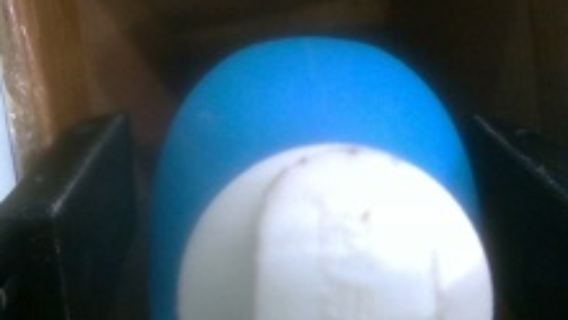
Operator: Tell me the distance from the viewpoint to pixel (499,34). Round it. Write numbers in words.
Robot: Thirteen centimetres
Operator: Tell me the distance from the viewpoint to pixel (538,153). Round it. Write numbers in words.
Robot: Eight centimetres
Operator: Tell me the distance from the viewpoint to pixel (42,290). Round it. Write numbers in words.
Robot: Seven centimetres
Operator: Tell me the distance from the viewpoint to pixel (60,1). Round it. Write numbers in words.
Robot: Ten centimetres
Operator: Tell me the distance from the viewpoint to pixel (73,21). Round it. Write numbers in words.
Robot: Eleven centimetres
